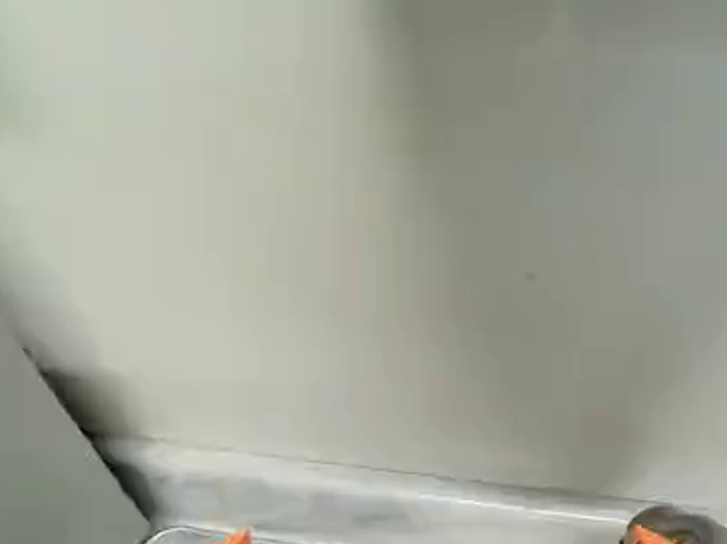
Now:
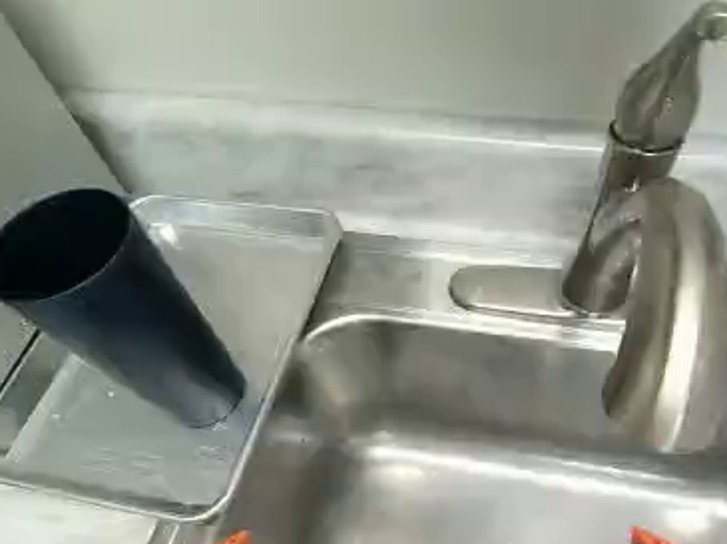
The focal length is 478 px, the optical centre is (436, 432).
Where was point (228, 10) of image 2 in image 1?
[271, 403]
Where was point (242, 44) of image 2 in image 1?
[279, 423]
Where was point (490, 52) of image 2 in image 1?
[501, 445]
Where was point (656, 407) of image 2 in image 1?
out of view
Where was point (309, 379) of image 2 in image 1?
out of view
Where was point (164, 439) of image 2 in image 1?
out of view
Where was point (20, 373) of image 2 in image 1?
out of view
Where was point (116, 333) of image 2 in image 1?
out of view
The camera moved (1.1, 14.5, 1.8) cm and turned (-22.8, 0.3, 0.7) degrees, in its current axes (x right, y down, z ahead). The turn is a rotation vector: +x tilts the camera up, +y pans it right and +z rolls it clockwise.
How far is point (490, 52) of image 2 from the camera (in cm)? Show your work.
Match in image 1: (501, 445)
Lens distortion: small
With the camera's turn undone = (501, 445) rotated by (22.8, -0.3, -0.7) degrees = (502, 245)
Disparity in y = 245 - 52 = 193 px
Pixels from centre = 245 - 432 = -187 px
Depth = (focal length · move down - pixels from centre · move ahead) / disparity = (478 · 14.5 - (-187) · 1.8) / 193 = (6931 - (-336.6)) / 193 = 7267.6 / 193 = 37.7 cm
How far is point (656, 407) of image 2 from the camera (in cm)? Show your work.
Match in image 1: out of view, so can't triangulate
Estimated depth ≈ 19.5 cm
